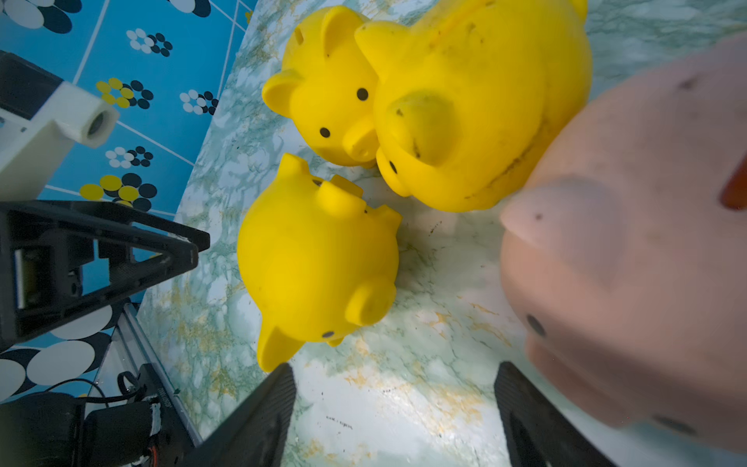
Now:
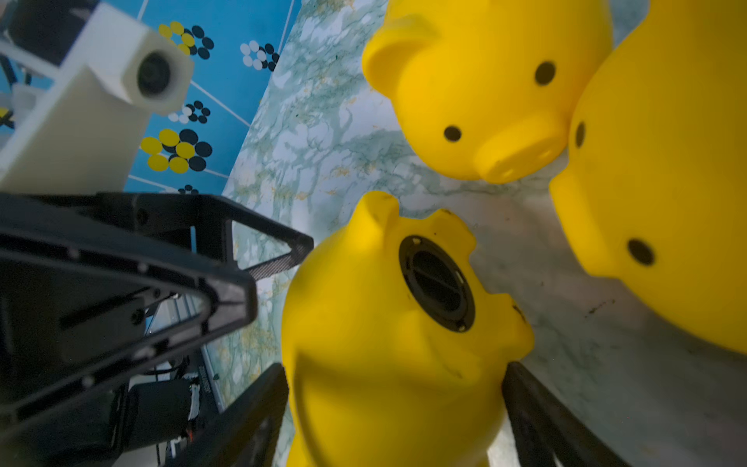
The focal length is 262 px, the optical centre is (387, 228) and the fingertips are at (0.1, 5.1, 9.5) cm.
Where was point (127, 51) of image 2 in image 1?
[86, 113]
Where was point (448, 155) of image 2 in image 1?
[328, 146]
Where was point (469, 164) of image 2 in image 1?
[342, 150]
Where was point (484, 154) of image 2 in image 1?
[346, 142]
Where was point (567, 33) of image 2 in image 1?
[367, 73]
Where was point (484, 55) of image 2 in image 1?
[329, 87]
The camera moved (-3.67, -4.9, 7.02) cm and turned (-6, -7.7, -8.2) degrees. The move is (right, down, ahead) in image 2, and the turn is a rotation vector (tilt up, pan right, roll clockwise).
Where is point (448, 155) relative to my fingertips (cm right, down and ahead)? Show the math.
Same point in image 1: (328, 146)
Lens distortion: small
Corrected for the turn = (328, 146) rotated by (6, 7.7, 8.2) degrees = (377, 111)
Parallax in x = 377 - 448 = -71 px
Pixels from centre = 377 - 387 = -10 px
Depth = (focal length × move right - pixels from centre × move ahead) / parallax = (262 × (-3.67) - (-10) × 7.02) / (-71) = (-961.54 - (-70.2)) / (-71) = -891.34 / (-71) = 12.6 cm
Right of the camera ≈ 2.9 cm
Down from the camera ≈ -3.3 cm
From the fingertips = (right, down, depth) - fingertips = (2.9, -3.3, 12.6) - (0.1, 5.1, 9.5) = (2.8, -8.4, 3.1) cm
Between the fingers? no
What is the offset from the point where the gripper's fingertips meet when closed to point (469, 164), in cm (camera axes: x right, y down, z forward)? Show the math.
Same point in image 1: (342, 150)
Lens distortion: small
Corrected for the turn = (342, 150) rotated by (6, 7.7, 8.2) degrees = (390, 117)
Parallax in x = 390 - 469 = -79 px
Pixels from centre = 390 - 387 = 3 px
Depth = (focal length × move right - pixels from centre × move ahead) / parallax = (262 × (-3.67) - 3 × 7.02) / (-79) = (-961.54 - 21.06) / (-79) = -982.6 / (-79) = 12.4 cm
Right of the camera = (x - centre x) × depth / focal length = (469 - 387) × 12.4 / 262 = 3.9 cm
Down from the camera = (y - centre y) × depth / focal length = (164 - 228) × 12.4 / 262 = -3.0 cm
From the fingertips = (right, down, depth) - fingertips = (3.9, -3.0, 12.4) - (0.1, 5.1, 9.5) = (3.8, -8.1, 2.9) cm
Between the fingers? no
